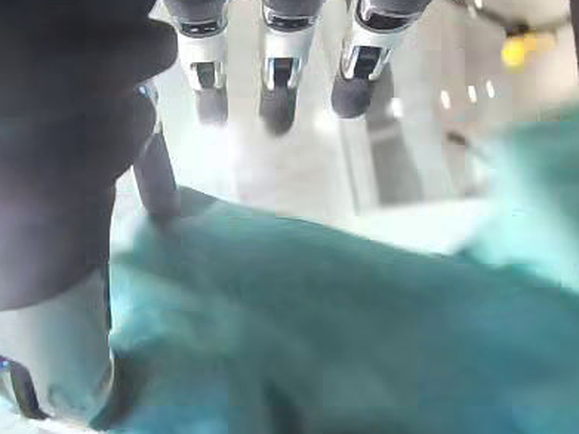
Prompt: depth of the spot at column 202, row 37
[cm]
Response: 14.4 cm

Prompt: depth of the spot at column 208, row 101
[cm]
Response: 16.8 cm

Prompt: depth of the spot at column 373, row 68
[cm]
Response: 16.3 cm

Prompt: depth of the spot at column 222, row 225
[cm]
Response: 16.6 cm

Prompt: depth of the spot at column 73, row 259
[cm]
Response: 7.3 cm

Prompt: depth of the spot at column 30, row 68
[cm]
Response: 4.6 cm

